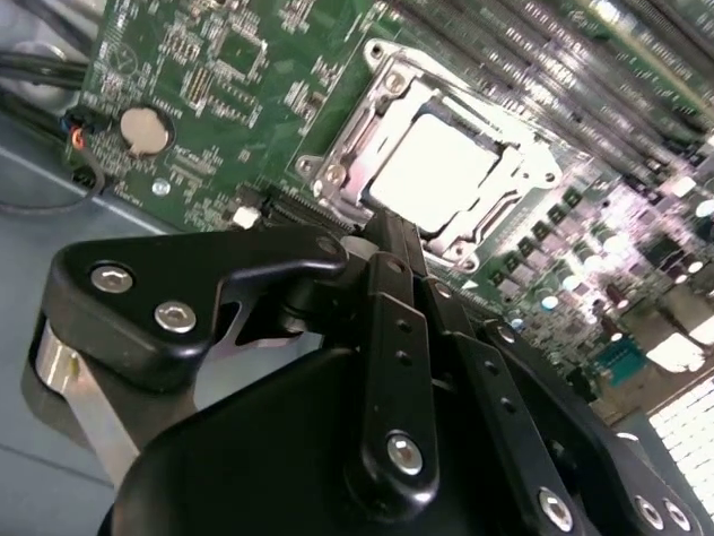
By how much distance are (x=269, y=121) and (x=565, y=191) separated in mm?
136

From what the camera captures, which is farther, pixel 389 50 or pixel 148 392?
pixel 389 50

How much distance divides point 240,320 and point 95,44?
0.151 m

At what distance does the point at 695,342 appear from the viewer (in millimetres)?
213

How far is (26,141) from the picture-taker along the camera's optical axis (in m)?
0.204

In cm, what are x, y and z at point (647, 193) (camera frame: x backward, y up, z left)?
(-18.8, 3.1, -12.3)

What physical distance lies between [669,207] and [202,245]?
0.212 meters

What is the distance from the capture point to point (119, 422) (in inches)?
2.57

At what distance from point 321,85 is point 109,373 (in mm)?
147

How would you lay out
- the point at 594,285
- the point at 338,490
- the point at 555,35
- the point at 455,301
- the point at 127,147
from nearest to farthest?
the point at 338,490 < the point at 455,301 < the point at 555,35 < the point at 127,147 < the point at 594,285

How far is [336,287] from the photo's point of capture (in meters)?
0.109

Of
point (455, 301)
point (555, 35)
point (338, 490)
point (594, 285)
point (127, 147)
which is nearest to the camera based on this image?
point (338, 490)

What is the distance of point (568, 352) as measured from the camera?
10.05 inches

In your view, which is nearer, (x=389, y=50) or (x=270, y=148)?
(x=389, y=50)

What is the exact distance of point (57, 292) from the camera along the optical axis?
69 mm

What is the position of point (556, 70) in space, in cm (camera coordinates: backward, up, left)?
(-17.5, 7.8, -7.9)

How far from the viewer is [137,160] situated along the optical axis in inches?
7.91

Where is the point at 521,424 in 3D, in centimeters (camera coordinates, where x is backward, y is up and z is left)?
(-7.9, -2.8, -2.9)

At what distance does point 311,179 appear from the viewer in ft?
0.666

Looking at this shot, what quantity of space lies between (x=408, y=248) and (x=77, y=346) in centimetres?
9.2

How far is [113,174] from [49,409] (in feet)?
0.502

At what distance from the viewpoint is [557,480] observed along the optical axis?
70 millimetres

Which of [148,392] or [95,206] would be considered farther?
[95,206]
